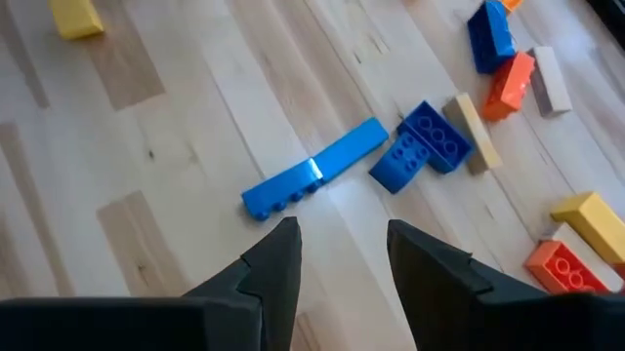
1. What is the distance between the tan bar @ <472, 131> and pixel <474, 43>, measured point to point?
11.7 cm.
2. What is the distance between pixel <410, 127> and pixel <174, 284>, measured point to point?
24.0 cm.
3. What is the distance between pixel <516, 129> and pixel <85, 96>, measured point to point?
41.4 cm.
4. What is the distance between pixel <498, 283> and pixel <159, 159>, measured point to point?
27.3 cm.
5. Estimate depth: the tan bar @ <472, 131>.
29.4 cm.
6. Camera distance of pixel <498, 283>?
6.2 cm.
